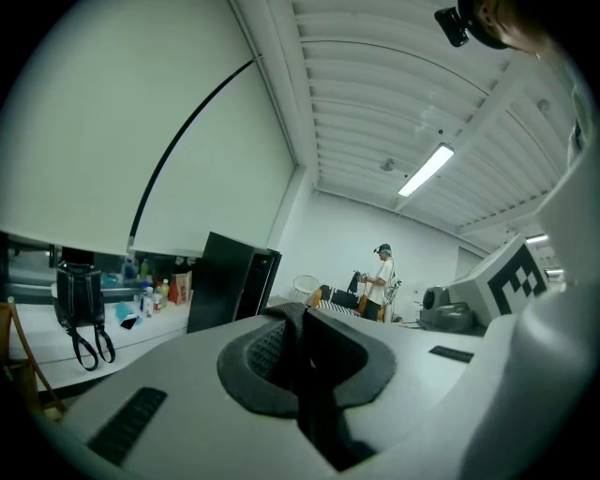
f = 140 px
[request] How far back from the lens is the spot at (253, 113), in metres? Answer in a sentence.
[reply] Looking through the camera, the spot at (253, 113) is about 1.039 m away.
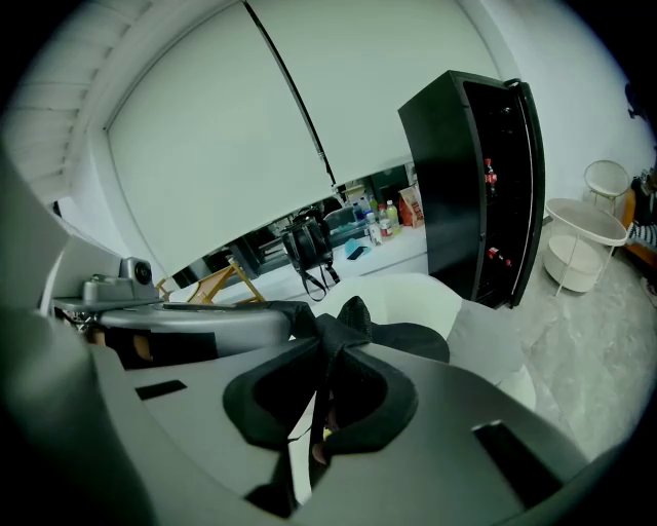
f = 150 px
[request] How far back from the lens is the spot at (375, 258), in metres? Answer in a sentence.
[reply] Looking through the camera, the spot at (375, 258) is about 0.838 m away.
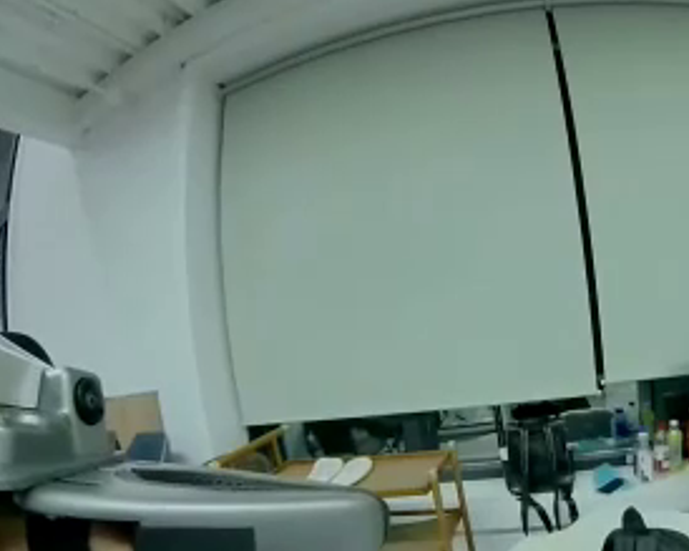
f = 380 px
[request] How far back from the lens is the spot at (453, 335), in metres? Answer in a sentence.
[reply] Looking through the camera, the spot at (453, 335) is about 1.472 m away.
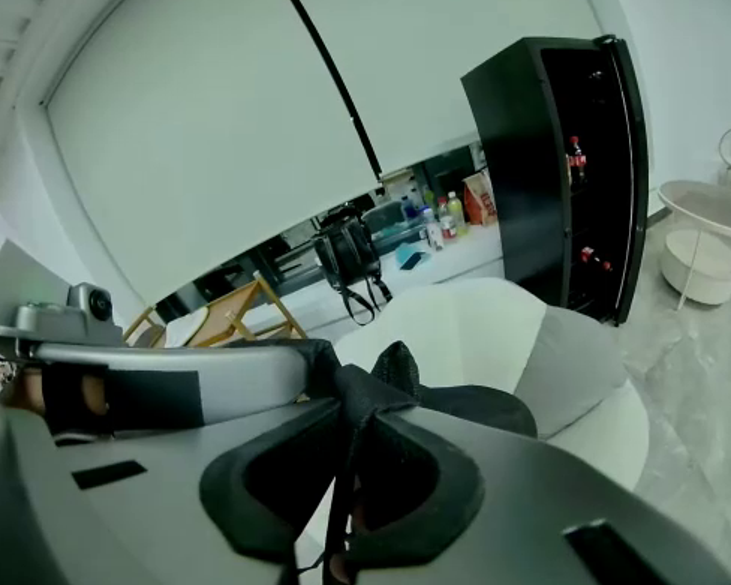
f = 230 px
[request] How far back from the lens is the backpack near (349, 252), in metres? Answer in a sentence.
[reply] Looking through the camera, the backpack near (349, 252) is about 0.981 m away.
